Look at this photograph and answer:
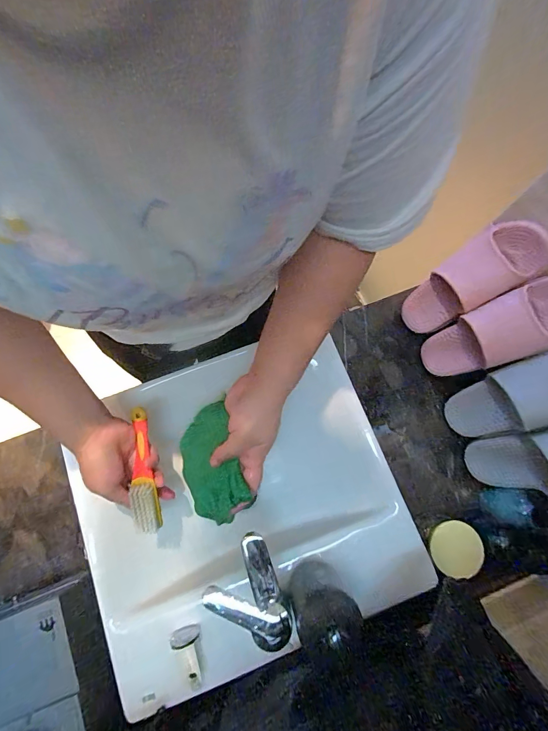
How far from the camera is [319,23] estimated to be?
0.547 ft

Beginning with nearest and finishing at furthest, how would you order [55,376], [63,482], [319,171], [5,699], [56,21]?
[56,21] → [319,171] → [55,376] → [5,699] → [63,482]

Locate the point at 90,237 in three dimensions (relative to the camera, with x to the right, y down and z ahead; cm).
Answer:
(-11.7, -8.1, 21.7)

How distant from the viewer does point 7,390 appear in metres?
0.38

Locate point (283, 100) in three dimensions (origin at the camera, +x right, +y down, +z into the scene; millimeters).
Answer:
(5, -143, 189)

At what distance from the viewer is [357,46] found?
179mm

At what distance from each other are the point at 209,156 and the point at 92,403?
0.34 metres

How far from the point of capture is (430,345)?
0.69 meters

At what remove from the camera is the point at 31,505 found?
0.64 m

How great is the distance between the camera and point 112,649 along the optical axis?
1.568 feet

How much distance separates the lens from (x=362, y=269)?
390mm

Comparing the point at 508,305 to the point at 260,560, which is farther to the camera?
the point at 508,305

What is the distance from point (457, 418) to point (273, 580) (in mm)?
449

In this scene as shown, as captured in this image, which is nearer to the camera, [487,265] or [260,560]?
[260,560]

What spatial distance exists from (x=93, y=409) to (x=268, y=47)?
0.40m

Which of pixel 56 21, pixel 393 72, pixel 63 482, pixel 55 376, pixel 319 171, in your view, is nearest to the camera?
pixel 56 21

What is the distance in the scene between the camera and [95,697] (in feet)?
1.53

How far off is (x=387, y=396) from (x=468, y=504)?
9.31 inches

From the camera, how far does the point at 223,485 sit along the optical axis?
1.279 ft

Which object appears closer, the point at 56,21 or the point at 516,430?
the point at 56,21

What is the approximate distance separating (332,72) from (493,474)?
0.67 metres

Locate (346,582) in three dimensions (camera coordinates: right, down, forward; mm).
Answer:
(104, 315, 520)

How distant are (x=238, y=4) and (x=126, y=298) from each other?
0.19 metres
